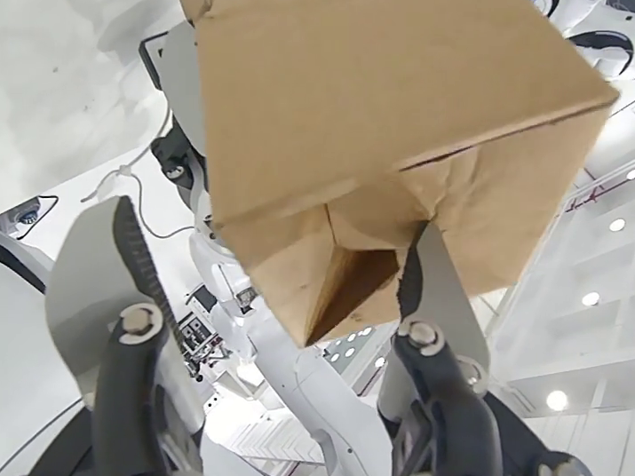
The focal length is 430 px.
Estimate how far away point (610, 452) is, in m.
4.821
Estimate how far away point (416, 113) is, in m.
0.103
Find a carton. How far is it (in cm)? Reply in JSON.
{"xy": [392, 109], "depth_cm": 10.5}
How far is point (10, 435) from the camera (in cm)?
38.8
